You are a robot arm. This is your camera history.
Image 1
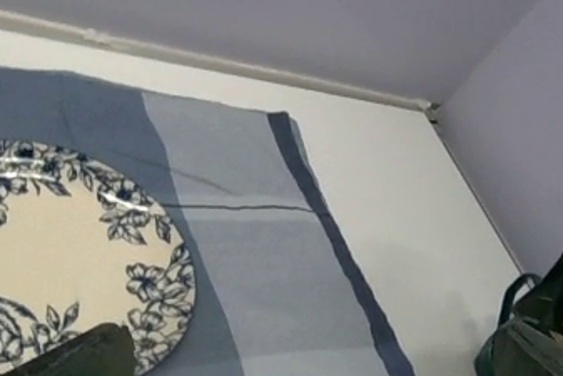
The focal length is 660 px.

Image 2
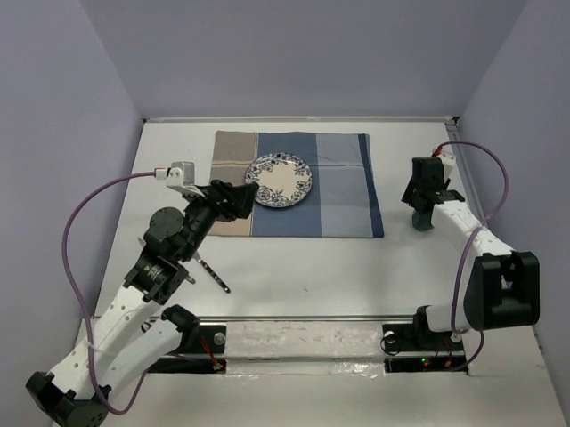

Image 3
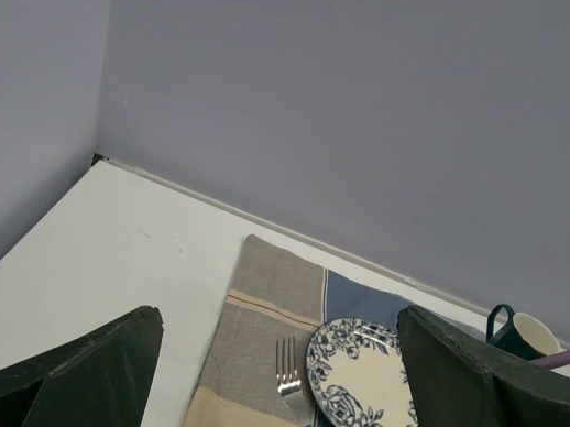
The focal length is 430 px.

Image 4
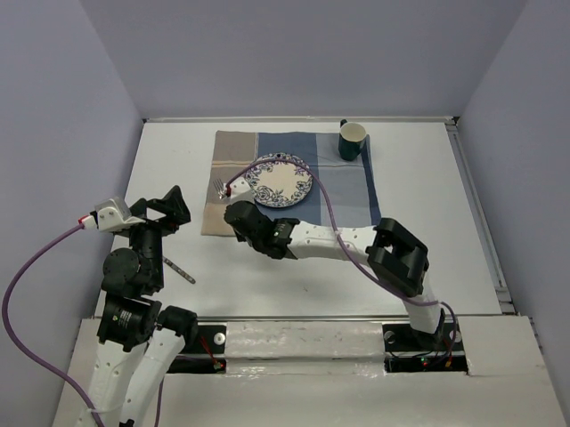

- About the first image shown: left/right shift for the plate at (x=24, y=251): left: 0.217m
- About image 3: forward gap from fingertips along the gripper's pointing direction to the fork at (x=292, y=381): 0.145m
